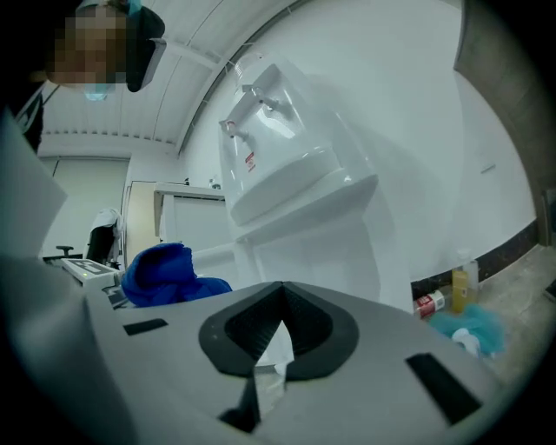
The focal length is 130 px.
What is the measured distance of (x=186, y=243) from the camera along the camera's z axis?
1.912 feet

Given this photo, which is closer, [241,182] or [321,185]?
[321,185]

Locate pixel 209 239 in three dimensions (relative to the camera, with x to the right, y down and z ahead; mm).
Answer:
(-400, 112, 694)

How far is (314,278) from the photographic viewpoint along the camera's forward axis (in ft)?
0.70

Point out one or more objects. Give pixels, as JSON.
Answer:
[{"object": "yellow bottle", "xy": [458, 286]}, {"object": "red can", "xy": [426, 304]}]

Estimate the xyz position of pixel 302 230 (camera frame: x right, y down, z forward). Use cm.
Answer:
(3.8, 1.8, 21.4)

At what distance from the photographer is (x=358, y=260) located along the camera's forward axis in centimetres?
16.2

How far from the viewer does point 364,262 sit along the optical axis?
15.6cm

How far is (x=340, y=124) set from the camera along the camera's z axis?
128 mm

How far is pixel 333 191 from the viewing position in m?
0.14

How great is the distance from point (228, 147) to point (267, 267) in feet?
1.12

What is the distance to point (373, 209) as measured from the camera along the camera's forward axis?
0.472 feet

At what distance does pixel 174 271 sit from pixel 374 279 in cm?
23.6

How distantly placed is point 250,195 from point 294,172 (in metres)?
0.08

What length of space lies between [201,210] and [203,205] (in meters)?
0.04

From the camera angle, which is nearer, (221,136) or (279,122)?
(279,122)

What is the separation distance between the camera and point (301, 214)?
0.18 meters

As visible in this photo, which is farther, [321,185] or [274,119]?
[274,119]
